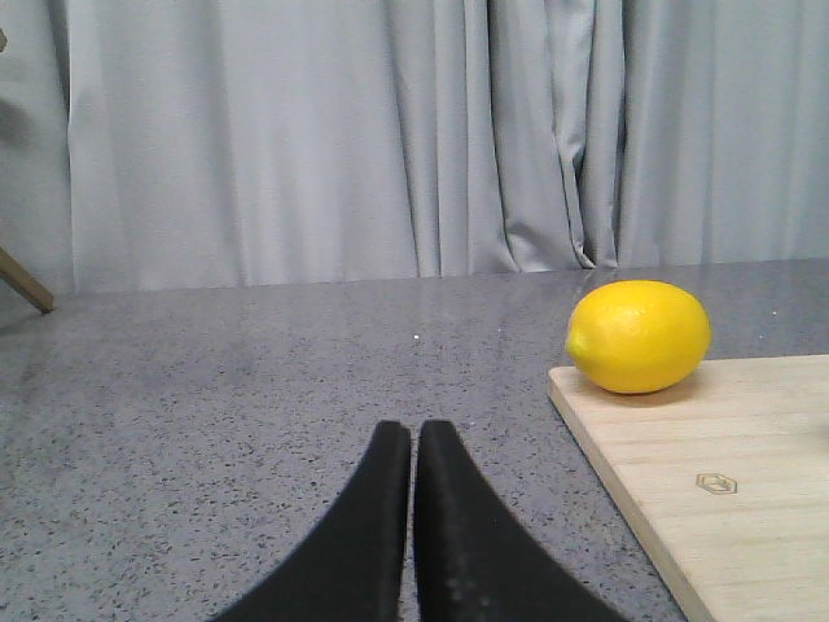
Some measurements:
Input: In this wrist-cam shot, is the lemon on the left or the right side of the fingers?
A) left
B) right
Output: B
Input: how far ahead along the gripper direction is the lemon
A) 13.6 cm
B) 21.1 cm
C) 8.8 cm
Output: B
